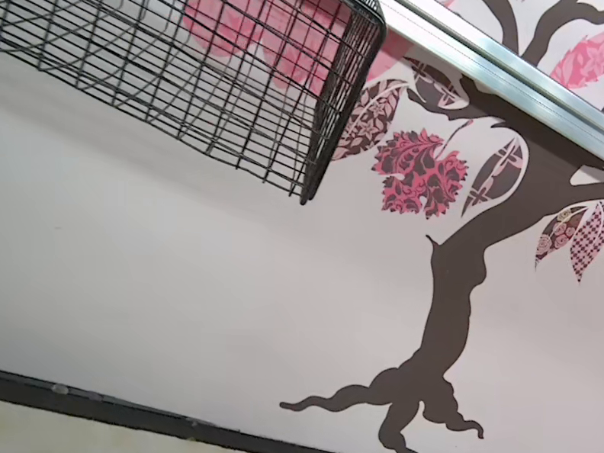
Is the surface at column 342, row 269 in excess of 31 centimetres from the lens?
Yes
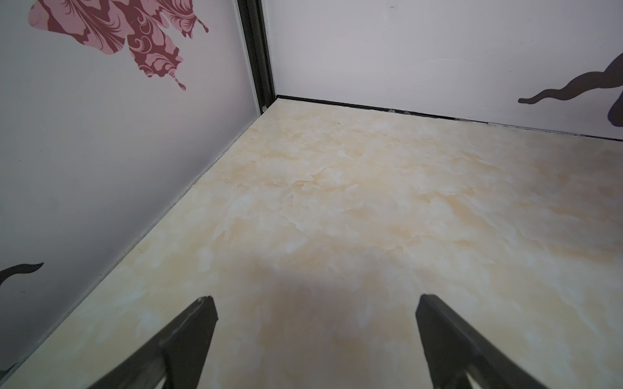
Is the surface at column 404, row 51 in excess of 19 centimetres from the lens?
Yes
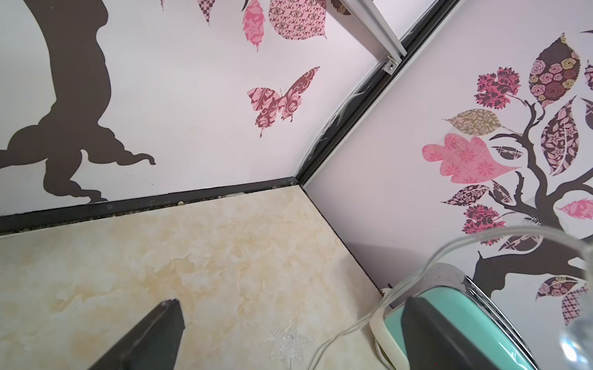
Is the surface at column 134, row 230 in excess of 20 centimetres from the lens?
Yes
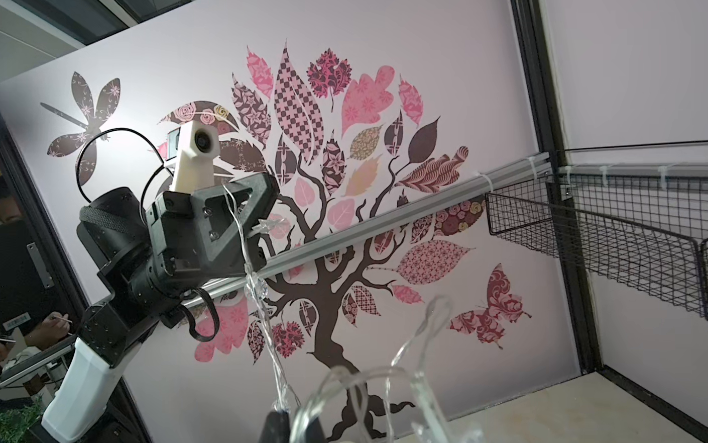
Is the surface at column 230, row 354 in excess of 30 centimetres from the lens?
Yes
